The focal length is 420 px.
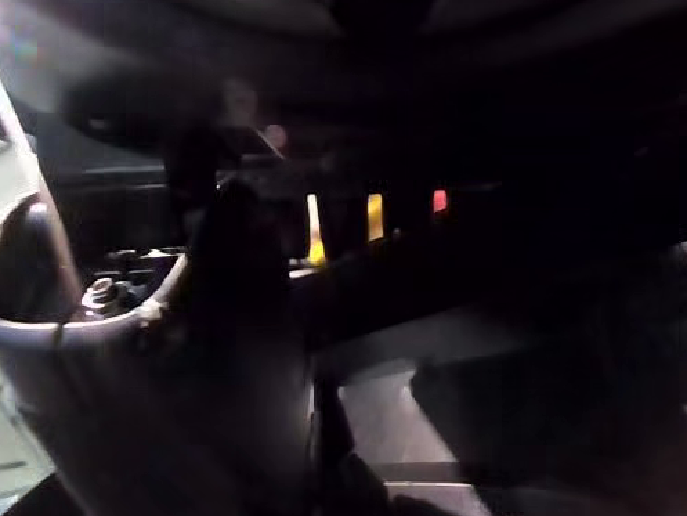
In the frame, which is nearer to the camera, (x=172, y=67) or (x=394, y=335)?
(x=172, y=67)

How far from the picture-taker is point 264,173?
7.1cm

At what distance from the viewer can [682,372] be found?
0.312 feet

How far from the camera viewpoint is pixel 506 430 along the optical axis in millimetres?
97

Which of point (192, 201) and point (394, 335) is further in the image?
point (394, 335)

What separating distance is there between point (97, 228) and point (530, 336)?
9.8 cm

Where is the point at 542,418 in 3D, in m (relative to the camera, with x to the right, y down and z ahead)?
(0.045, 0.036, 0.097)

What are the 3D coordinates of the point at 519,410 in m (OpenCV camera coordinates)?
(0.041, 0.036, 0.099)

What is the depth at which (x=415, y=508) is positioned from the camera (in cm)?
9.0

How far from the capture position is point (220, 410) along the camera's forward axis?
0.06m

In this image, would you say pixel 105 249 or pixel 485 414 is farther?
pixel 485 414

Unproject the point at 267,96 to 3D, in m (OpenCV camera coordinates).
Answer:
(-0.011, -0.023, 0.059)

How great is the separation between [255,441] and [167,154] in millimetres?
47

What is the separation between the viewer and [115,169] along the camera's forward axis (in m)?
0.06

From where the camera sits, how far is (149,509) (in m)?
0.06

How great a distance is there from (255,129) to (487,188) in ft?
0.16

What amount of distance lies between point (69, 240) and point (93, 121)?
0.77 inches

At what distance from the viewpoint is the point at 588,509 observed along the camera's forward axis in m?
0.09

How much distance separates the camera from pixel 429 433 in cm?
10.1

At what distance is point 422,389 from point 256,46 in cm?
8.9
